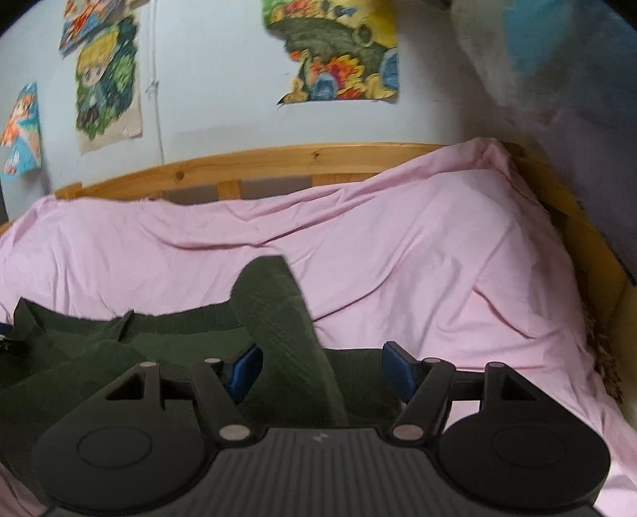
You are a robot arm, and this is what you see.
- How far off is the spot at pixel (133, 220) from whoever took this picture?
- About 496mm from the camera.
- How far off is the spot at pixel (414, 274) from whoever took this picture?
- About 283mm from the camera.
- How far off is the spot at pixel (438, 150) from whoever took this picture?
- About 426mm from the camera.
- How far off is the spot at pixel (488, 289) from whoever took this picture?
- About 228mm from the camera.
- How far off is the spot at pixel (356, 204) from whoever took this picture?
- About 449mm from the camera.
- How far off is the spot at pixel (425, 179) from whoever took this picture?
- About 425mm from the camera.
